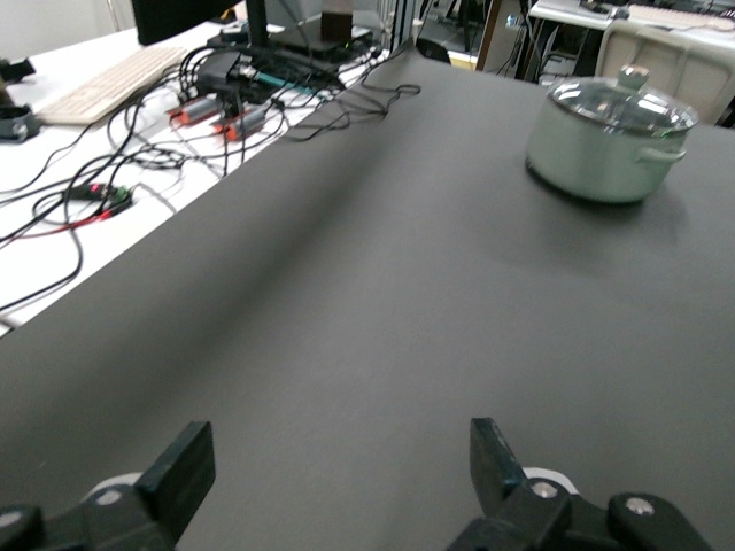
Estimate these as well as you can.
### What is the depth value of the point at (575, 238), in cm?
It's 69.4 centimetres away.

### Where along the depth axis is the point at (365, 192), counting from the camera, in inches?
The depth is 29.0 inches.

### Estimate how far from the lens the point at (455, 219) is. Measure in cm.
About 70.1 centimetres from the camera.

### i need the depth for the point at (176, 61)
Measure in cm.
About 104.1 centimetres from the camera.

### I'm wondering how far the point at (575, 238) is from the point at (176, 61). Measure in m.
Somewhere around 0.966 metres.

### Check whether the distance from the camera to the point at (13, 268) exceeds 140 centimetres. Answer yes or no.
No

